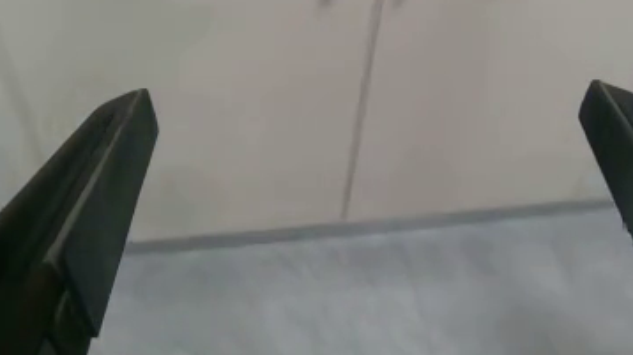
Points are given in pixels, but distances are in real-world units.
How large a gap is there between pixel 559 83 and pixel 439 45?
0.201 metres

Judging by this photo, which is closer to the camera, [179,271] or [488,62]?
[488,62]

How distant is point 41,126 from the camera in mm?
650

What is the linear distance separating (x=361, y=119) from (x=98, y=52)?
0.323 meters

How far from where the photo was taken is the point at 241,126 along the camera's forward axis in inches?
27.87

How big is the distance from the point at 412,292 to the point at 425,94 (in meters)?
0.378

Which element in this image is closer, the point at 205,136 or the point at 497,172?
the point at 205,136

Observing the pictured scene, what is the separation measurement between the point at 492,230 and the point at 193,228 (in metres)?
0.539

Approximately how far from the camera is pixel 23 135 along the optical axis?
0.657 meters

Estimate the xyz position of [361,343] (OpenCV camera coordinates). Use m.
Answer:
(0.068, 0.253, 0.899)

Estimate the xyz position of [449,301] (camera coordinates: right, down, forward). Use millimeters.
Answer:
(217, 202, 954)

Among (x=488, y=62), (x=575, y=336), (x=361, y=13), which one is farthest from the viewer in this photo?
(x=575, y=336)

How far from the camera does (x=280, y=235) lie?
991 mm

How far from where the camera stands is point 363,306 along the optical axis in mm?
937

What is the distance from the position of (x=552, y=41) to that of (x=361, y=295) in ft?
1.615

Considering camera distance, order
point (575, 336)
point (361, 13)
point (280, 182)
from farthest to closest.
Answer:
1. point (575, 336)
2. point (280, 182)
3. point (361, 13)

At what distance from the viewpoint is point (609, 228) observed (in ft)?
3.555

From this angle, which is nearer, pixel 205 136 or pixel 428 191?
pixel 205 136

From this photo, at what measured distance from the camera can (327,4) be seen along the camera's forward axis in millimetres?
593

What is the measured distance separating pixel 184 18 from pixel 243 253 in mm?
495

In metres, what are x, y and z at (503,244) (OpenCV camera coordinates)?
(0.332, 0.120, 1.034)

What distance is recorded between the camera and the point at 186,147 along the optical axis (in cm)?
71.8

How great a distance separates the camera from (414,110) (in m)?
0.741
